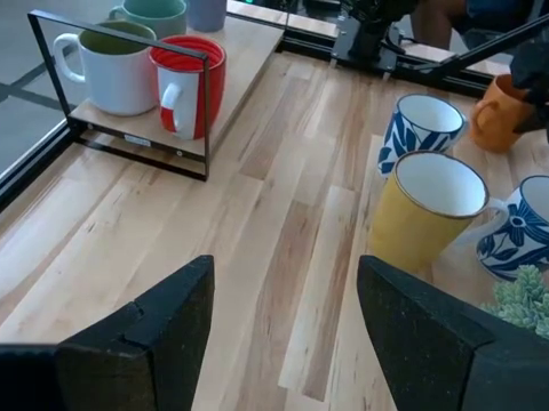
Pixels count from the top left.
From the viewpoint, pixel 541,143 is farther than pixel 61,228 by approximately 24.7 cm.
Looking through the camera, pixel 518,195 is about 40.0 cm away.
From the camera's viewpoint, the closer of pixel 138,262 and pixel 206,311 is pixel 206,311.
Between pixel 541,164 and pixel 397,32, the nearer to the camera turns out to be pixel 541,164.
